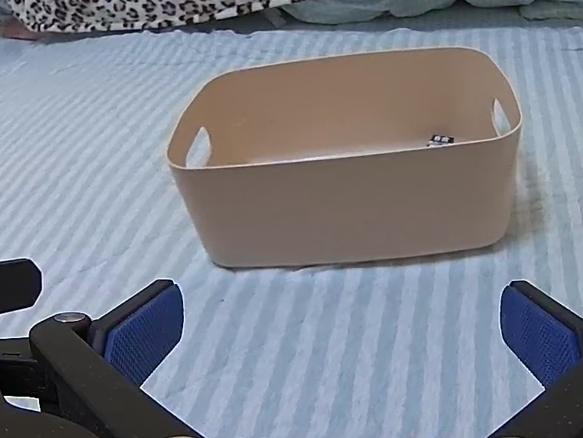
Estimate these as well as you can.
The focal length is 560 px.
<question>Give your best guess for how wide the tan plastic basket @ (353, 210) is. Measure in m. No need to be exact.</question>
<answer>0.27 m</answer>
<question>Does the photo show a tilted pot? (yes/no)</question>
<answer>no</answer>
